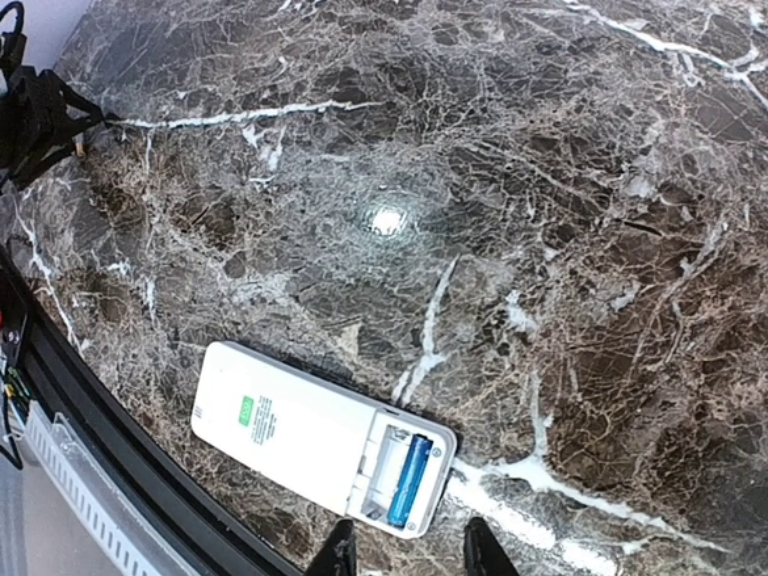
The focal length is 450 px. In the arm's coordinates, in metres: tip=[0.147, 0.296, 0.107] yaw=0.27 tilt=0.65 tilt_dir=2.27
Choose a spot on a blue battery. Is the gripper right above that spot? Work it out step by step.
Blue battery: at (422, 446)
Spot straight below the gripper: (479, 458)
Offset right in the picture: about -0.022 m
Offset up in the picture: about 0.007 m
Picture right, in the arm's axes = (cos(yaw), sin(yaw)) = (cos(0.27), sin(0.27)) = (0.964, 0.267)
Picture up, in the arm's axes = (-sin(yaw), cos(yaw)) = (-0.267, 0.964)
Move = offset right * picture right + offset up * picture up = -0.022 * (0.964, 0.267) + 0.007 * (-0.267, 0.964) = (-0.023, 0.001) m
Goal = tip + move = (0.147, 0.296) + (-0.023, 0.001) = (0.124, 0.297) m
Length of the move = sqrt((-0.023)^2 + 0.001^2) = 0.023 m
Lined up (within 0.02 m)? 0.023 >= 0.02, so no
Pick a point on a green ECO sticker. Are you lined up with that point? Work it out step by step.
Green ECO sticker: at (246, 410)
Spot straight below the gripper: (479, 458)
Offset right in the picture: about -0.111 m
Offset up in the picture: about 0.019 m
Picture right, in the arm's axes = (cos(yaw), sin(yaw)) = (cos(0.27), sin(0.27)) = (0.964, 0.267)
Picture up, in the arm's axes = (-sin(yaw), cos(yaw)) = (-0.267, 0.964)
Move = offset right * picture right + offset up * picture up = -0.111 * (0.964, 0.267) + 0.019 * (-0.267, 0.964) = (-0.112, -0.011) m
Goal = tip + move = (0.147, 0.296) + (-0.112, -0.011) = (0.035, 0.285) m
Length of the move = sqrt((-0.112)^2 + (-0.011)^2) = 0.113 m
Lined up (within 0.02 m)? 0.113 >= 0.02, so no
